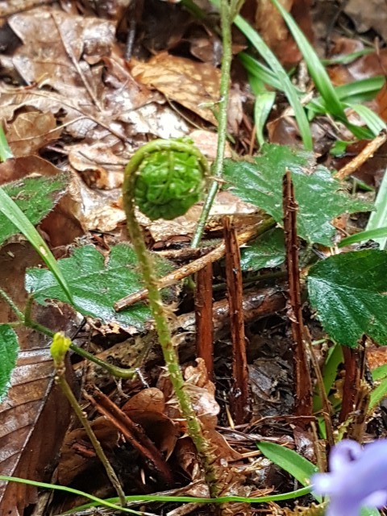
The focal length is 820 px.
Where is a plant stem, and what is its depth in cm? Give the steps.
Location: (164, 328)
Edge pixels: (128, 164), (213, 495)
Span in the image = √((213 - 128)² + (495 - 164)²) = 342 px
Actual span ≈ 11.6 cm
Distance from the camera = focal length × actual span / span in the image = 820 × 11.6 / 342 = 27.8 cm
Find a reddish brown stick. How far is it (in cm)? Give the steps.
Location: (295, 303)
Edge pixels: (288, 170), (305, 414)
Span in the image = √((305 - 288)² + (414 - 170)²) = 245 px
Actual span ≈ 10.0 cm
Distance from the camera = focal length × actual span / span in the image = 820 × 10.0 / 245 = 33.5 cm
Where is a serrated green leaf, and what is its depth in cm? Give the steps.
Location: (305, 189)
Edge pixels: (226, 160), (368, 210)
Span in the image = √((368 - 226)² + (210 - 160)²) = 151 px
Actual span ≈ 6.9 cm
Distance from the camera = focal length × actual span / span in the image = 820 × 6.9 / 151 = 37.5 cm
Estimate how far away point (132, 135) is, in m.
0.556
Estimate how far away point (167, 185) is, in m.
0.255
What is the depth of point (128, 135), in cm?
55.6
